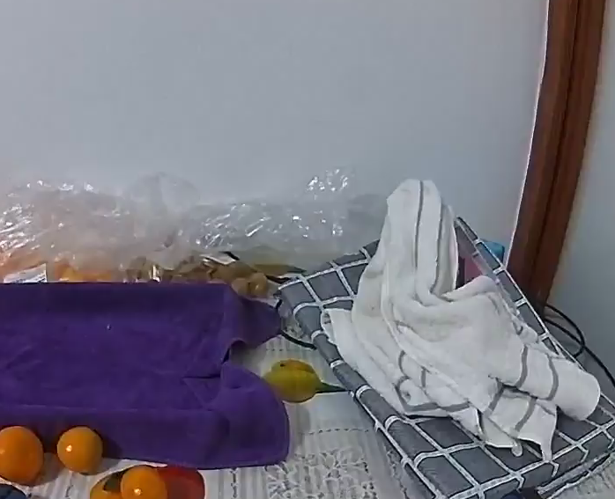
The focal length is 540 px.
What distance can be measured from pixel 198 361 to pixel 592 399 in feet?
1.13

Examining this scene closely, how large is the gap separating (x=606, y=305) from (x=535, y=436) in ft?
0.97

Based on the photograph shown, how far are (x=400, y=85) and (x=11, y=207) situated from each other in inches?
19.14

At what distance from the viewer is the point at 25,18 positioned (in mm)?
536

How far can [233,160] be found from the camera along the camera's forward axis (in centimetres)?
64.7

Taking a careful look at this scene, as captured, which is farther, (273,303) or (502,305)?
(273,303)

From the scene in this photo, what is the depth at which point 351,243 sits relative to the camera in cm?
60.7

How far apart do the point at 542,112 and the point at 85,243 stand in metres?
0.59

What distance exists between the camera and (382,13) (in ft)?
1.96

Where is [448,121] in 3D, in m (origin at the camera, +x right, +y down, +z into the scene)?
(0.178, -0.165, 0.660)

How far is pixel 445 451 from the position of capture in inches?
14.50

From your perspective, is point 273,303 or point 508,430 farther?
point 273,303

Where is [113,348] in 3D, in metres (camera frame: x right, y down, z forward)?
(-0.186, 0.092, 0.493)

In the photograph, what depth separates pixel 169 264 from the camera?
1.913ft

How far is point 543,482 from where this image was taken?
358mm

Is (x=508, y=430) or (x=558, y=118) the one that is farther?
(x=558, y=118)

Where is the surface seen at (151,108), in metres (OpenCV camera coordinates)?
(-0.178, -0.169, 0.608)

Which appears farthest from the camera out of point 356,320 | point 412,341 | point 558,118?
point 558,118

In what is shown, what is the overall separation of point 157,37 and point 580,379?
551 millimetres

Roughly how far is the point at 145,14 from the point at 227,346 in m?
0.38

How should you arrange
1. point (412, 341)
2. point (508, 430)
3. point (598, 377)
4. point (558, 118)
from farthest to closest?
point (558, 118) → point (598, 377) → point (412, 341) → point (508, 430)

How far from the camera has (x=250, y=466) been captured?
0.38 meters

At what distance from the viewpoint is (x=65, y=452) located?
34.3 centimetres
